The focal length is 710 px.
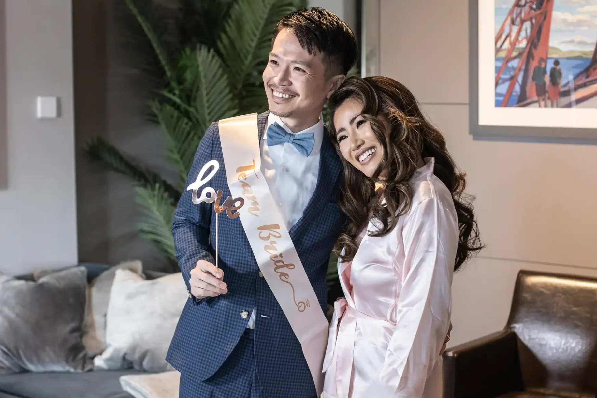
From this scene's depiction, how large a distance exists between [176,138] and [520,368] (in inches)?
73.4

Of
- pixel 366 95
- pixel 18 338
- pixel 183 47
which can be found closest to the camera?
pixel 366 95

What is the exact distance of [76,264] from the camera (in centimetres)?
346

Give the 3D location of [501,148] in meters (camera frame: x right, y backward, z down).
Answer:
(0.92, -3.22, -0.23)

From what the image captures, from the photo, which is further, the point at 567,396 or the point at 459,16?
the point at 459,16

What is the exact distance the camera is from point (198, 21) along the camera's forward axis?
3.79m

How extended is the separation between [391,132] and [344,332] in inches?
19.2

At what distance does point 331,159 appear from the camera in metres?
1.76

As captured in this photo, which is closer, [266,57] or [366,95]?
[366,95]

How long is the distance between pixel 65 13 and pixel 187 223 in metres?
2.01

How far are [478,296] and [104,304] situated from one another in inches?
68.4

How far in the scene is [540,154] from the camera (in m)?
3.11

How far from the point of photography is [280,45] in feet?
5.52

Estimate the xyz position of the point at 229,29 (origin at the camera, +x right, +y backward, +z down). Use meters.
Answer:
(-0.33, -3.42, -0.81)

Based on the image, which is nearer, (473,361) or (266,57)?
(473,361)

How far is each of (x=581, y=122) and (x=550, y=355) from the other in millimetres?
981

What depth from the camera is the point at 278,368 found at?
5.43ft

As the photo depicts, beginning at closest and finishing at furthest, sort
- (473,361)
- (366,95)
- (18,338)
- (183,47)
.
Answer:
1. (366,95)
2. (473,361)
3. (18,338)
4. (183,47)

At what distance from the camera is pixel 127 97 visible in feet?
12.8

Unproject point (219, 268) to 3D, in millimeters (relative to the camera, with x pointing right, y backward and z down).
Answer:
(-177, -1603, 157)

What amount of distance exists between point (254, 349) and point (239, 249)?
0.78 feet

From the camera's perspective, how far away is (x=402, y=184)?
5.24 feet

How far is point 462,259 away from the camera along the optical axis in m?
1.85
